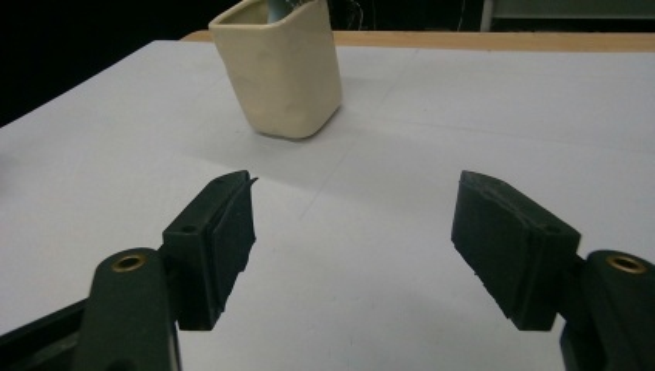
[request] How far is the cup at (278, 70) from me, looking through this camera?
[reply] Roughly 261 millimetres
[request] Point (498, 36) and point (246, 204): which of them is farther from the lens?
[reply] Point (498, 36)
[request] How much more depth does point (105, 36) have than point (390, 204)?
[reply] Roughly 678 millimetres
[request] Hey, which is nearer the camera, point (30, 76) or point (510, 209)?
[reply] Point (510, 209)
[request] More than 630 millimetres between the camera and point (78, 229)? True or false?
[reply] False
